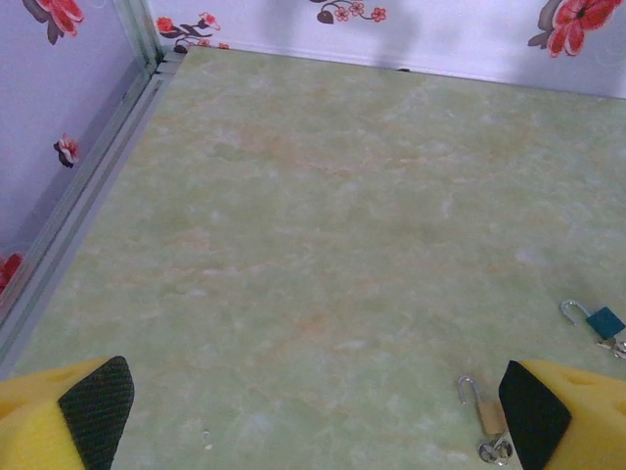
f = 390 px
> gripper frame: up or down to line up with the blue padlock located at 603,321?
Down.
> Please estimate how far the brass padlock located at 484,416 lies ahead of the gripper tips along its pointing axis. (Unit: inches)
5.6 inches.
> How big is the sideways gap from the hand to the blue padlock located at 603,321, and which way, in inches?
11.0 inches to the right.
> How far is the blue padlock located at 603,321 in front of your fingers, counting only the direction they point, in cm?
22.1 centimetres.
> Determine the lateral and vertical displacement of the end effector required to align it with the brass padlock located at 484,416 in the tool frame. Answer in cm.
14.3 centimetres to the right and 22.2 centimetres down.
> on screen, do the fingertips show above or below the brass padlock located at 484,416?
Above.
